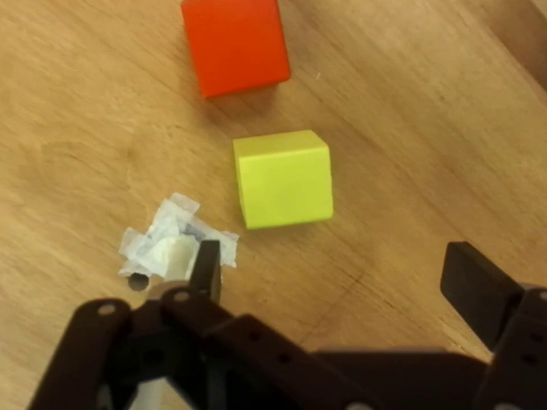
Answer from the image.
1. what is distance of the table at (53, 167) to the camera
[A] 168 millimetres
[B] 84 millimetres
A
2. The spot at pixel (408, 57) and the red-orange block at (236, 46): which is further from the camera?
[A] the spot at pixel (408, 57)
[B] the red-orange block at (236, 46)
A
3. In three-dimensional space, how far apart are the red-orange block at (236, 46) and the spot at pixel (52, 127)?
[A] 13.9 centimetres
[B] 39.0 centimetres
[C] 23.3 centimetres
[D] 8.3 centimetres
D
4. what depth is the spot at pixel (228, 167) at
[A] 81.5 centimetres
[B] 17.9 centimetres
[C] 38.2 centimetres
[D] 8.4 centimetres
B
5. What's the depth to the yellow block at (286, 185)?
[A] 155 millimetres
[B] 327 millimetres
A
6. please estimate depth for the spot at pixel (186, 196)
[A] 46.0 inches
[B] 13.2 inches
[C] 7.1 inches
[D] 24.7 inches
C
